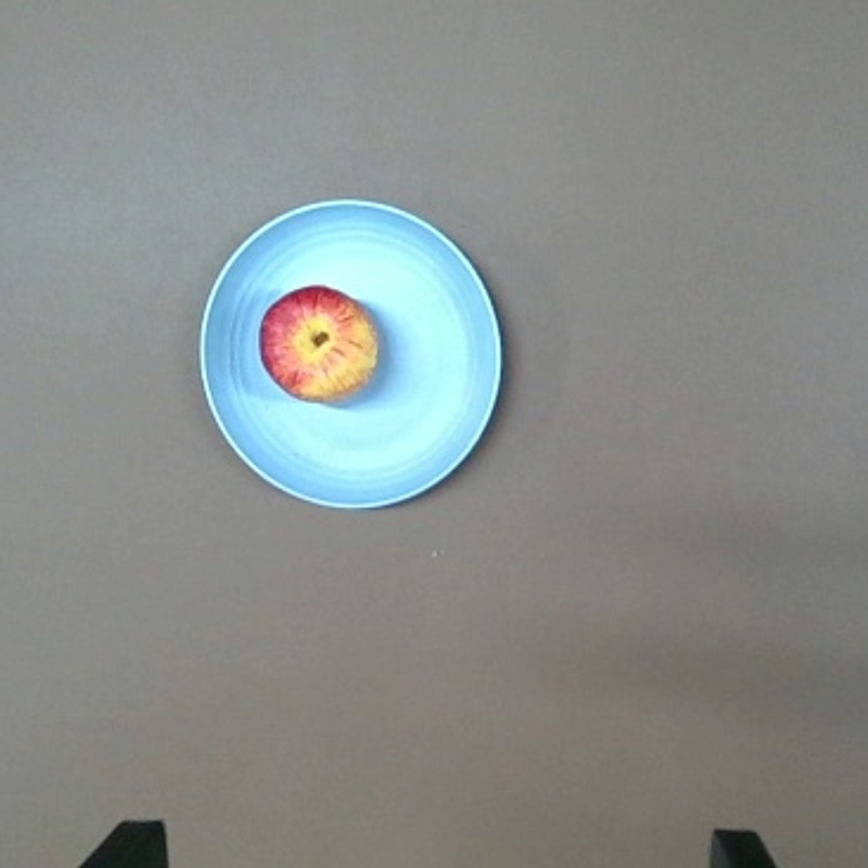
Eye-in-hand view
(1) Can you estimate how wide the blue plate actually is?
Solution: Roughly 19.9 centimetres.
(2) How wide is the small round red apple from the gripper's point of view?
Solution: Roughly 7.0 centimetres.
